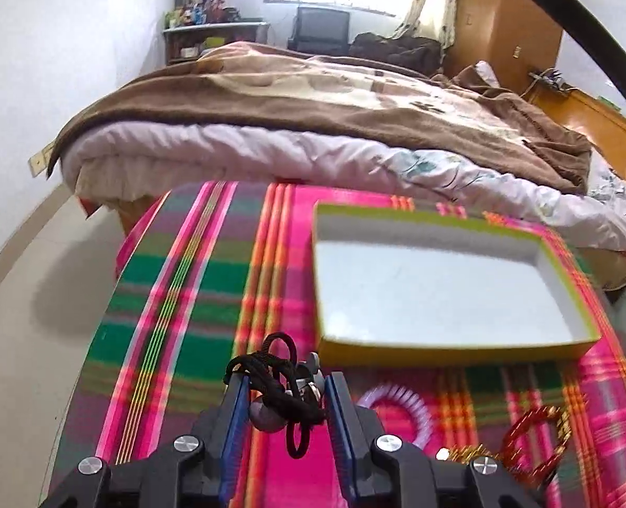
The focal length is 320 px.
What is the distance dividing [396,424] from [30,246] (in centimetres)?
144.3

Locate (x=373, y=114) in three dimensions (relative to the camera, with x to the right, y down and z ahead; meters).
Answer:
(0.165, -0.375, 0.799)

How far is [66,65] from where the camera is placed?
3.275 ft

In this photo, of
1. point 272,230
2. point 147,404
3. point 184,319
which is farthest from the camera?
point 272,230

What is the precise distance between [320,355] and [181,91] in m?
0.77

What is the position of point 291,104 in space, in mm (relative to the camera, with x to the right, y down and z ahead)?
(-50, -395, 783)

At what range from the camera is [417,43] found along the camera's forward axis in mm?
2072

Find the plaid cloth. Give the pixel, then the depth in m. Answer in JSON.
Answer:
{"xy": [188, 298], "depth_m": 0.238}

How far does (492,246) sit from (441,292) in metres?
0.12

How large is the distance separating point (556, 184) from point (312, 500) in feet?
3.42

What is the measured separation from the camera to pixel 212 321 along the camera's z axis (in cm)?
22.5

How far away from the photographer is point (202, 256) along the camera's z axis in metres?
0.28

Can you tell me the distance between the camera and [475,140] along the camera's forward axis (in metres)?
0.88

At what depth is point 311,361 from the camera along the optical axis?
11.8 cm

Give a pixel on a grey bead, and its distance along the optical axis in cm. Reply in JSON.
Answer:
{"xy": [266, 416], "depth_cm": 10.5}

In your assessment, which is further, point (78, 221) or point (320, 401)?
point (78, 221)

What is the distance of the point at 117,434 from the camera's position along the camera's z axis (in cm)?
14.9

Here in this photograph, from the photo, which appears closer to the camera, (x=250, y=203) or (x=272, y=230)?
(x=272, y=230)

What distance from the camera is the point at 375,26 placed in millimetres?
2163
